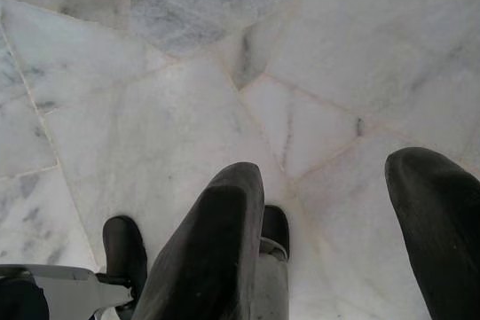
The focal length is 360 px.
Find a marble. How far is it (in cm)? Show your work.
Location: (306, 128)
Opposite edges: (277, 81), (330, 155)
Size in the image = √((330 − 277)² + (155 − 81)²) = 91 px
True size ≈ 16.7 cm
Depth = focal length × true size ÷ size in the image = 360 × 16.7 ÷ 91 = 66.1 cm
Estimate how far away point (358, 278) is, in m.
0.64
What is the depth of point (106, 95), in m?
0.69
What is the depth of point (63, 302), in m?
0.41
